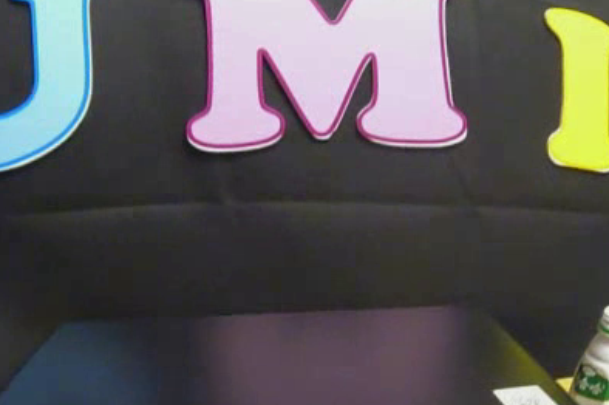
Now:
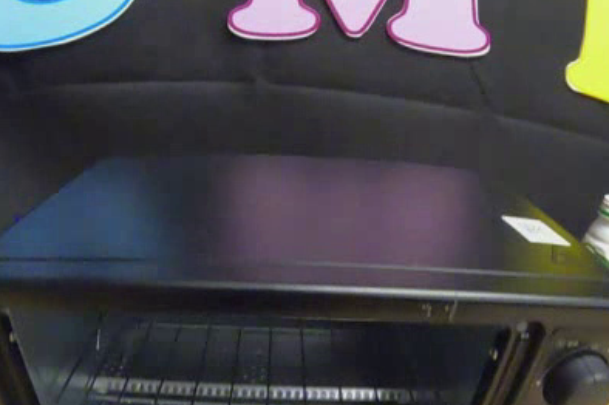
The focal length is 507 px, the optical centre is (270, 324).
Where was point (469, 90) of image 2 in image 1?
[447, 182]
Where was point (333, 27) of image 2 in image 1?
[299, 129]
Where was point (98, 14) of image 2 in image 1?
[50, 132]
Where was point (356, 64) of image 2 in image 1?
[327, 169]
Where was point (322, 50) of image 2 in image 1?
[290, 157]
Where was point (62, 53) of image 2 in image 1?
[17, 177]
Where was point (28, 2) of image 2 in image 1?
out of view
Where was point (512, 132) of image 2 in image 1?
[496, 221]
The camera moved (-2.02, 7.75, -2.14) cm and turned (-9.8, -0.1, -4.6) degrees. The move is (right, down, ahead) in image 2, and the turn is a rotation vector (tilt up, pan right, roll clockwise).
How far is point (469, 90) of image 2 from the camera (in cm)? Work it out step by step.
Same point in image 1: (447, 182)
Lens distortion: too large to triangulate
Estimated depth ≈ 61.2 cm
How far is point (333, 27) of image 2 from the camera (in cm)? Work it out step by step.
Same point in image 1: (299, 129)
Lens distortion: too large to triangulate
Estimated depth ≈ 54.7 cm
